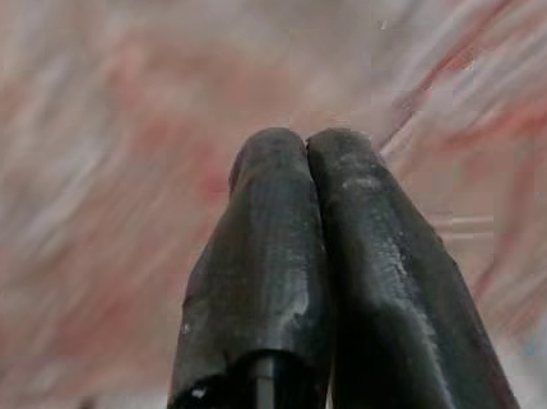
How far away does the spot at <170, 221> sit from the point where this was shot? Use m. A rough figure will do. Roughly 0.44 meters
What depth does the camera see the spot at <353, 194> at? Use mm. Roughly 70 millimeters
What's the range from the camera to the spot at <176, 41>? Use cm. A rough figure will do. Roughly 35 centimeters
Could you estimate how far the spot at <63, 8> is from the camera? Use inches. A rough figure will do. Roughly 13 inches
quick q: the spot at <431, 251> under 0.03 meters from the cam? No
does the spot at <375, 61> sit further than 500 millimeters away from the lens No
